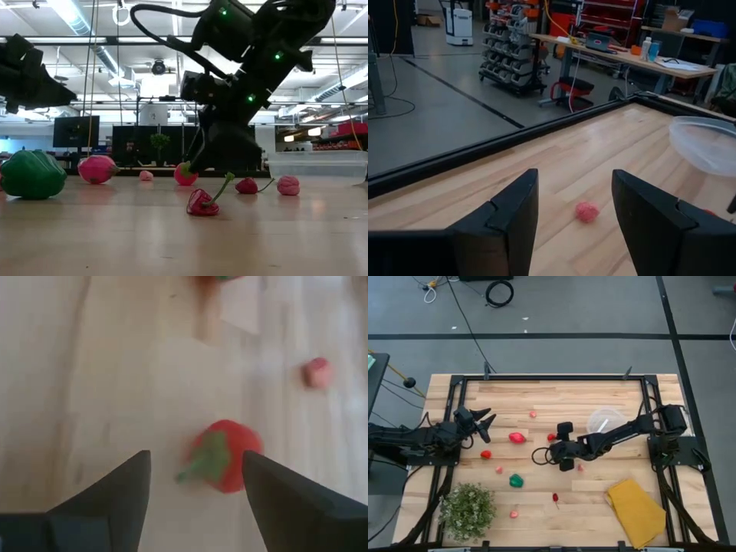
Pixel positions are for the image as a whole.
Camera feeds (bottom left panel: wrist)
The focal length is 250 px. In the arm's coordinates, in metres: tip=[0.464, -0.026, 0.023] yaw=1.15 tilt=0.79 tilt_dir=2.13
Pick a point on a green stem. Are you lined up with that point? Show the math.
Green stem: pixel (214, 457)
Where the gripper would land if lowered straight down: (164, 462)
Gap right in the image ≈ 0.021 m
Gap up in the image ≈ 0.003 m
Image right, in the arm's axes = (cos(yaw), sin(yaw)) = (cos(1.15), sin(1.15)) = (0.408, 0.913)
Image up, in the arm's axes = (-sin(yaw), cos(yaw)) = (-0.913, 0.408)
Move = gap right × image right + gap up × image up = 0.021 × (0.408, 0.913) + 0.003 × (-0.913, 0.408) = (0.006, 0.020) m
New position = tip + move = (0.464, -0.026) + (0.006, 0.020) = (0.470, -0.006) m
Distance to move = √(0.006² + 0.020²) = 0.021 m
Lined up (within 0.02 m)? 0.021 ≥ 0.02, so no
